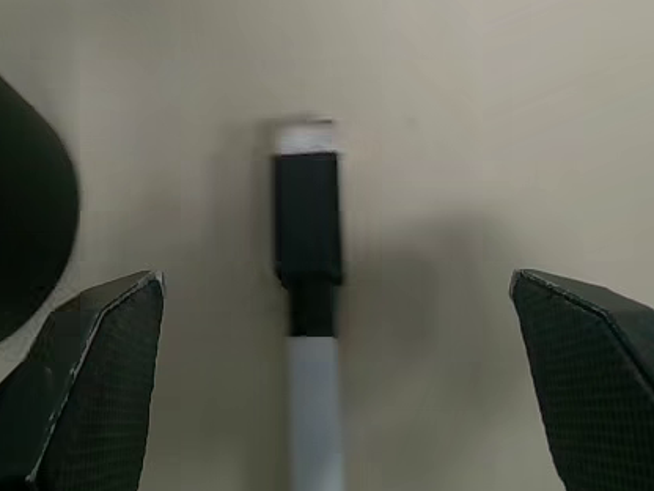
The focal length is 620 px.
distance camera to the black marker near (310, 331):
11.1 cm.
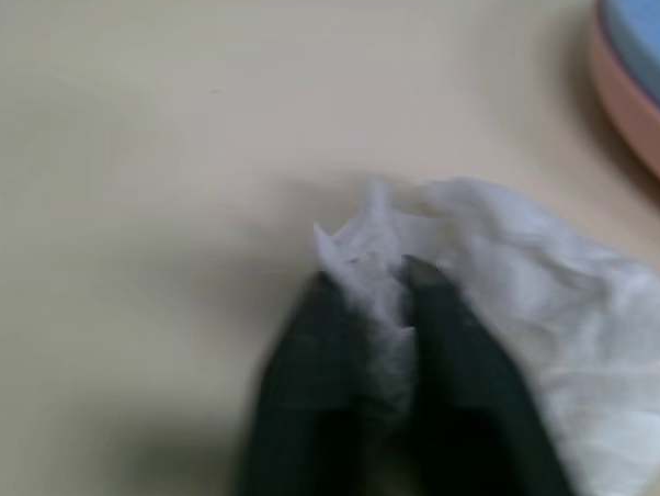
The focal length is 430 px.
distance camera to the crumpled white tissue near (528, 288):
8.6 cm.
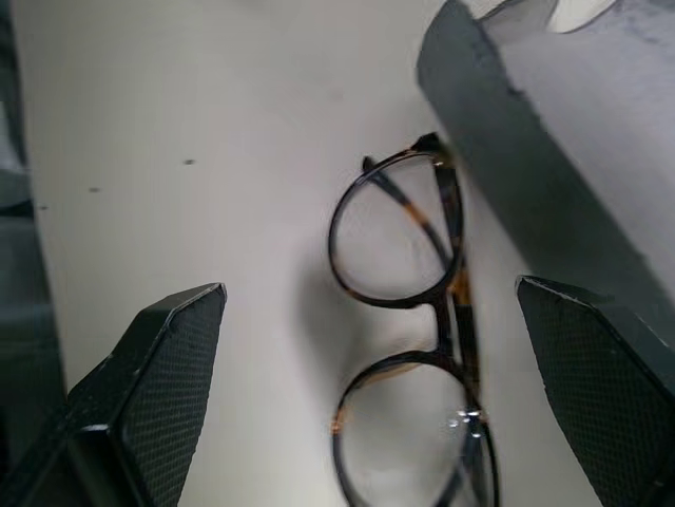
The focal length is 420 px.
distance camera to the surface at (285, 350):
14.2 cm.
